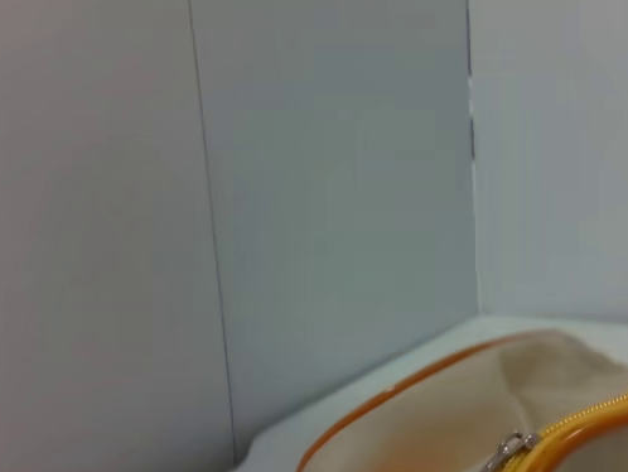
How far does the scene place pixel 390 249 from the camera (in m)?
0.748

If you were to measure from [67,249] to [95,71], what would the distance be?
0.364 feet

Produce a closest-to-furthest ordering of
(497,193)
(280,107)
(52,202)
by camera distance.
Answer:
1. (52,202)
2. (280,107)
3. (497,193)

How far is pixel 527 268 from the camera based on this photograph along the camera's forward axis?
864mm

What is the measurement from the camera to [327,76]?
2.160 ft

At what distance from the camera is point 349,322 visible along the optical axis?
27.42 inches

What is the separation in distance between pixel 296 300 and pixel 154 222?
165mm

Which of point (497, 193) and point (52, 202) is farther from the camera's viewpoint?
point (497, 193)

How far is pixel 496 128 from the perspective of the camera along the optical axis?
85.8 cm

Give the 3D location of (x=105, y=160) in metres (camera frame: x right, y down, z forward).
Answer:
(-0.131, -0.047, 0.484)

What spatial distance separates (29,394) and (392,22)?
0.476 metres

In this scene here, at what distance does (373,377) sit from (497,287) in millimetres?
267

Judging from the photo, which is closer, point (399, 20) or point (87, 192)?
point (87, 192)

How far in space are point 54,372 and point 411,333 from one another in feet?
1.346

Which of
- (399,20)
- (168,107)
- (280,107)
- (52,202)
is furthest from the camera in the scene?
(399,20)

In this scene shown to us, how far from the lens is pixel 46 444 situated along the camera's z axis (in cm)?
45.8

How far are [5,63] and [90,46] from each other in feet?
0.191

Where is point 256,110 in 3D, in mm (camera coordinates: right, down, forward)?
(-44, -96, 592)

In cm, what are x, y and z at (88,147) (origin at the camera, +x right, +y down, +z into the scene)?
(-13.8, -5.5, 47.4)

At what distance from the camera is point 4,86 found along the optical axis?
0.430m

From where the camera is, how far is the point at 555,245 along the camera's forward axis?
2.761 ft

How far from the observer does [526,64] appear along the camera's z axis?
827mm

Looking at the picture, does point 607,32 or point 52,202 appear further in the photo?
point 607,32
